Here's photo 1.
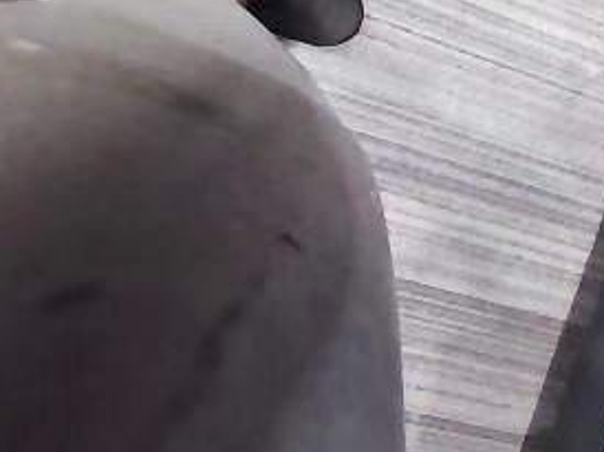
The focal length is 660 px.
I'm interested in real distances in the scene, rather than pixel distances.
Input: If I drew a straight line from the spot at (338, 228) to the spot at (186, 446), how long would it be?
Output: 5.8 centimeters
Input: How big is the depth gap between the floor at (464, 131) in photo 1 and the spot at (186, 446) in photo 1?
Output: 50.2 centimeters
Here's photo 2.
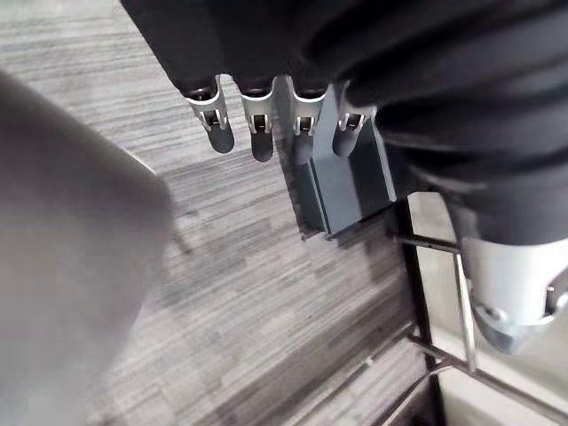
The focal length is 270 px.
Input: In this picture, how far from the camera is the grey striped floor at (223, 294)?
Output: 61.1 centimeters
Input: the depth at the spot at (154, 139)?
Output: 53.8 centimeters
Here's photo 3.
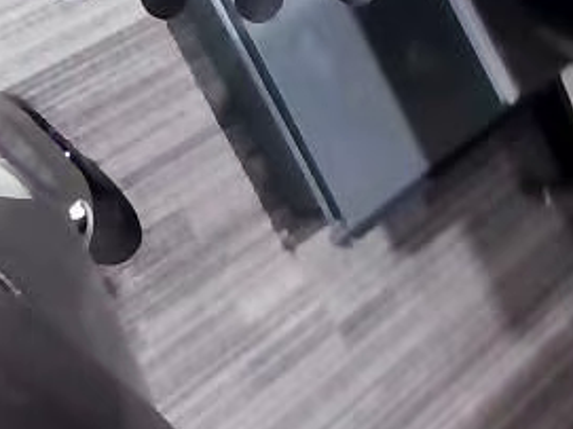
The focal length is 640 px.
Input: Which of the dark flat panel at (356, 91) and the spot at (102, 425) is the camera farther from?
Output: the dark flat panel at (356, 91)
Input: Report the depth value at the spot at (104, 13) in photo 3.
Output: 55.7 centimeters
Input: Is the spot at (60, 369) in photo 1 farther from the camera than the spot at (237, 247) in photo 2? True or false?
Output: false
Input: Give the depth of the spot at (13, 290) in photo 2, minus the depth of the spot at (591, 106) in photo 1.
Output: -47.0 centimeters
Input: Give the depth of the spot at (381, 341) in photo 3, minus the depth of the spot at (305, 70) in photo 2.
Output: 61.2 centimeters
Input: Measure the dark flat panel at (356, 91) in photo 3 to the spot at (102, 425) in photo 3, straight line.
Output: 42.0 centimeters
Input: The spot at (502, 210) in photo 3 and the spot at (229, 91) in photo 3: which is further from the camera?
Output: the spot at (502, 210) in photo 3
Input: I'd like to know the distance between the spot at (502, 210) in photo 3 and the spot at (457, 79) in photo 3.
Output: 24.2 centimeters
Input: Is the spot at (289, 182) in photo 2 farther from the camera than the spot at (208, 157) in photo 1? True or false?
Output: true
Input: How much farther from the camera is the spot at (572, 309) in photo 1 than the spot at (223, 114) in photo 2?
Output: 49.4 centimeters
